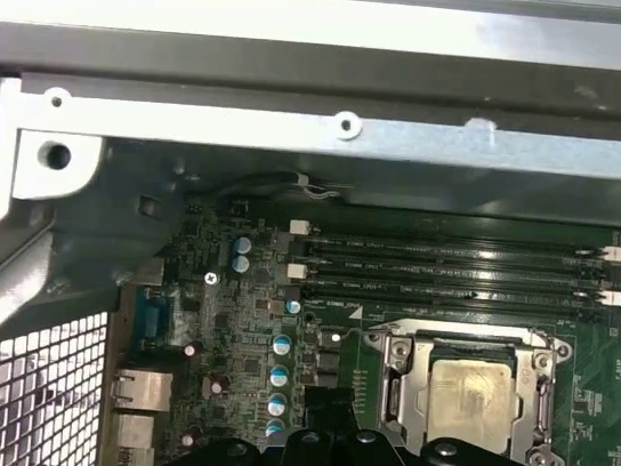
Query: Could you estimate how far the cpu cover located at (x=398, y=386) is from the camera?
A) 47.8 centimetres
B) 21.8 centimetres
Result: B) 21.8 centimetres
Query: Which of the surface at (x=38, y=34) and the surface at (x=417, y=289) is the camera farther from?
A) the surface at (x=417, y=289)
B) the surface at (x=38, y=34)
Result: A) the surface at (x=417, y=289)
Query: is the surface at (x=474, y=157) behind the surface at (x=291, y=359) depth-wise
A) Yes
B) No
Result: B) No
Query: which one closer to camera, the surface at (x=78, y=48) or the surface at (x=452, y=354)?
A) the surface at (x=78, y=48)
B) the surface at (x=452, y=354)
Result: A) the surface at (x=78, y=48)
